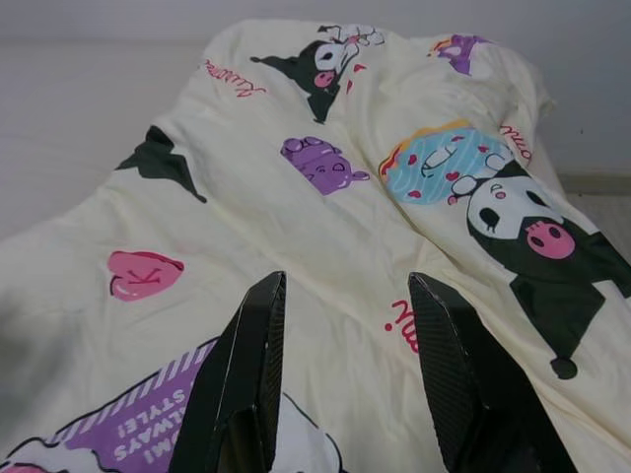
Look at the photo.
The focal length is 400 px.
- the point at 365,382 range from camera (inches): 12.4
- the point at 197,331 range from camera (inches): 13.3
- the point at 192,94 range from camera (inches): 23.7
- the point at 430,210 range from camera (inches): 16.9
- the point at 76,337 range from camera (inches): 13.4
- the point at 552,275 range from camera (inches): 13.1
